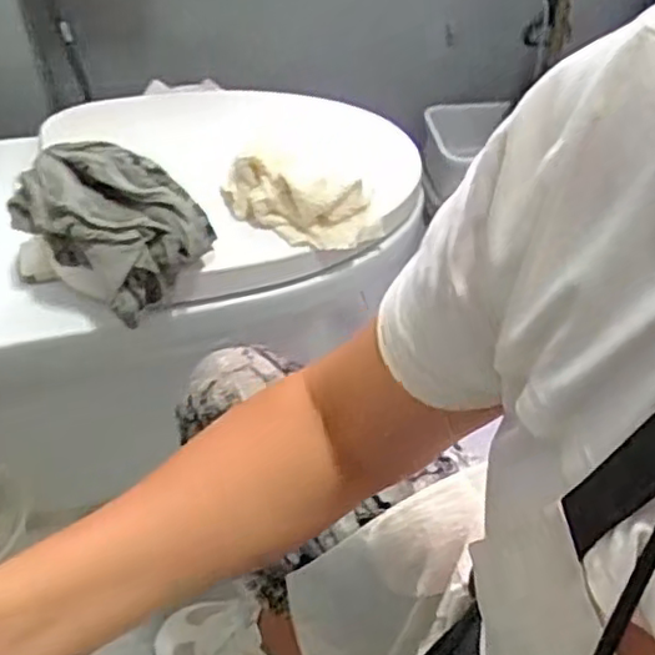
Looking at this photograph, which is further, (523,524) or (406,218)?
(406,218)

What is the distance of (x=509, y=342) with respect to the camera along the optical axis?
285 mm

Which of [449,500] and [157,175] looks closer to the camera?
[449,500]

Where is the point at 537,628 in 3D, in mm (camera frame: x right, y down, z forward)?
(84, 121, 304)

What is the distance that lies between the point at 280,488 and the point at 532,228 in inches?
8.12

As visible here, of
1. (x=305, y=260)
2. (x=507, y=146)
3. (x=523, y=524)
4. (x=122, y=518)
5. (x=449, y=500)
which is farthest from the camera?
(x=305, y=260)

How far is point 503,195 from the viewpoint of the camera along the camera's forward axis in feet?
0.918

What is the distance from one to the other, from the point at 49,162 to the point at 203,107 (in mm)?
394

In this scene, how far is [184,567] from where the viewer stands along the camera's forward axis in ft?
1.284

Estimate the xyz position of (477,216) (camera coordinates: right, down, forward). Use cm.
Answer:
(5.7, -4.2, 29.2)

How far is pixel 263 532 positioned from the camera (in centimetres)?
40.4

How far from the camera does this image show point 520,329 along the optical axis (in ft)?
0.916

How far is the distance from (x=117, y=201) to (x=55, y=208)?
0.065 metres

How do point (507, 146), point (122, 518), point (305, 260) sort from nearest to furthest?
point (507, 146), point (122, 518), point (305, 260)

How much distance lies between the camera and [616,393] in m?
0.254

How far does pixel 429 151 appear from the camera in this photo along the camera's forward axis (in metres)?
1.492

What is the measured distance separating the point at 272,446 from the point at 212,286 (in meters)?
0.429

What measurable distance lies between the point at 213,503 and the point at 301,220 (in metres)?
0.485

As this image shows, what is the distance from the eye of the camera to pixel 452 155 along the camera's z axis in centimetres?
150.3

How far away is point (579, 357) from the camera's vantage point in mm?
261

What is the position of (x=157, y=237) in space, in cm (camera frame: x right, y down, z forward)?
(-16.8, -8.9, 76.1)

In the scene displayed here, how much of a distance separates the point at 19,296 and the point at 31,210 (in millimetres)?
137

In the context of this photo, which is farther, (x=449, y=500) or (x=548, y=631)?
(x=449, y=500)
